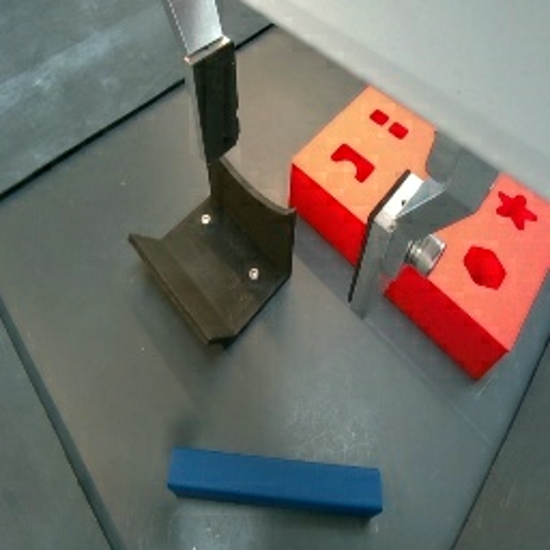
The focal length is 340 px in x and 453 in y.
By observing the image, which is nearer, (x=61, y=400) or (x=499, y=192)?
(x=61, y=400)

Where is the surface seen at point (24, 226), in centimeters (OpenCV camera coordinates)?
(-27.3, -4.1, 37.1)

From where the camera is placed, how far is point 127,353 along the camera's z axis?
30.8 cm

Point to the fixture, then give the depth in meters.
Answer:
(215, 269), 0.339 meters

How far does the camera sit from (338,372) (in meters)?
0.30

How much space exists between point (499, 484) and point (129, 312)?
0.33 meters

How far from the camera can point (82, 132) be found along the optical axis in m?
0.42

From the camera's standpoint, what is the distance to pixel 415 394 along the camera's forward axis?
293 mm

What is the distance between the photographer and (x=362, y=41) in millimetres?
73

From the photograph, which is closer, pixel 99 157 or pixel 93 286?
pixel 93 286

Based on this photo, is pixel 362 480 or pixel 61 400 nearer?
pixel 362 480

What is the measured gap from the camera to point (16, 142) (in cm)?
38.9

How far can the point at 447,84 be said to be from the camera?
0.216 ft

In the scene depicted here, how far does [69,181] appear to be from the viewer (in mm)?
402

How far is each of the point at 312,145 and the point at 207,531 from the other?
0.28 metres

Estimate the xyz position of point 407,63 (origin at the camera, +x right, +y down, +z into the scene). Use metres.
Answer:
(0.029, -0.033, 0.069)

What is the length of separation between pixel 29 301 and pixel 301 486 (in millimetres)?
293

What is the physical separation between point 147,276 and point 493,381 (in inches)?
13.26
